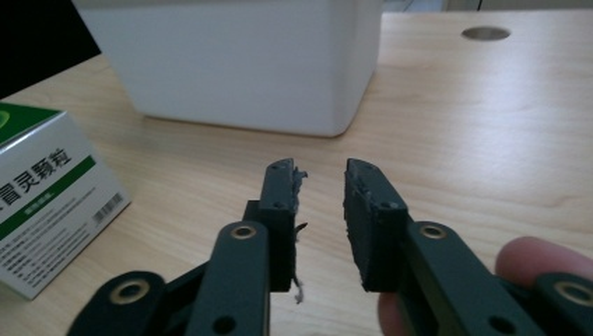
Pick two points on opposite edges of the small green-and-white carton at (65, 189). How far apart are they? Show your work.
True span ~ 9.0 cm
Opposite edges: (65, 112), (65, 268)
Span in pixels = 268 - 112 = 156 px
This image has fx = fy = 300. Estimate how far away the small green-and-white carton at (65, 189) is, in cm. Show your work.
Distance from the camera = focal length * true span / span in pixels = 300 * 9.0 / 156 = 17.3 cm
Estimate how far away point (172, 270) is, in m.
0.166
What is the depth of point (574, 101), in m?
0.231
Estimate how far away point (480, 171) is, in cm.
19.0
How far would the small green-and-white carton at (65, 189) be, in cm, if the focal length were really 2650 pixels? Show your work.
Distance from the camera = focal length * true span / span in pixels = 2650 * 9.0 / 156 = 152.9 cm
